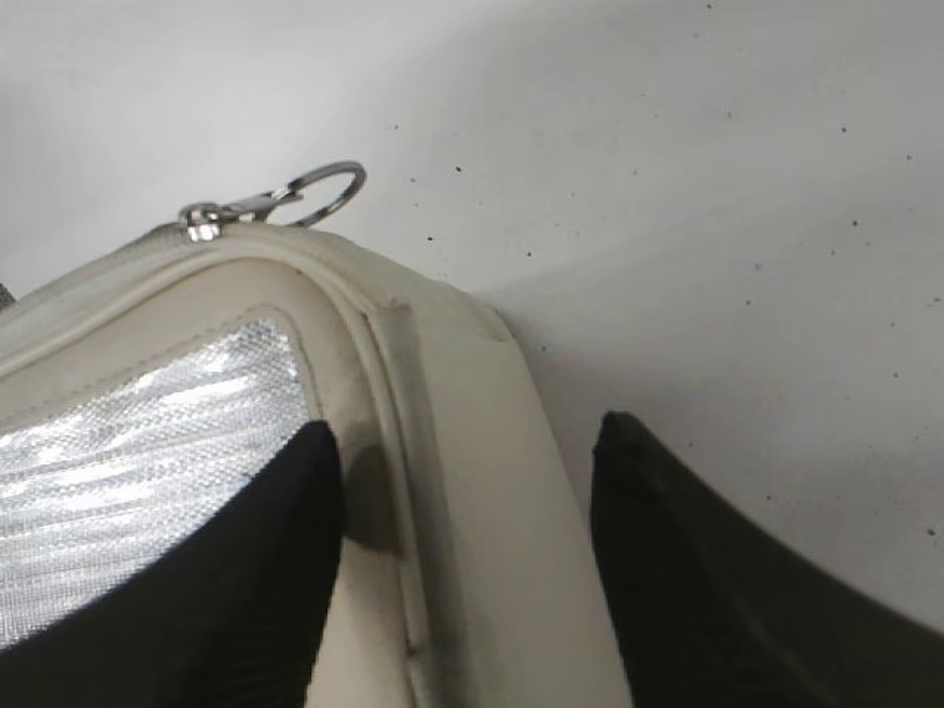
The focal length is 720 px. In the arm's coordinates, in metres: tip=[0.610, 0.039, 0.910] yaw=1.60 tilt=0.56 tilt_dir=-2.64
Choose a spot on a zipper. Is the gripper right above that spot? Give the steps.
Zipper: at (202, 223)
Spot straight below the gripper: (566, 424)
Error right in the picture ≈ -0.051 m
Error up in the picture ≈ 0.045 m
Picture right, in the arm's axes = (cos(yaw), sin(yaw)) = (cos(1.60), sin(1.60)) = (-0.029, 1.000)
Picture up, in the arm's axes = (-sin(yaw), cos(yaw)) = (-1.000, -0.029)
Move = error right × picture right + error up × picture up = -0.051 × (-0.029, 1.000) + 0.045 × (-1.000, -0.029) = (-0.044, -0.052) m
Target = tip + move = (0.610, 0.039) + (-0.044, -0.052) = (0.566, -0.013) m
Distance to move = √((-0.044)² + (-0.052)²) = 0.068 m
Lined up (within 0.02 m)? 0.068 ≥ 0.02, so no
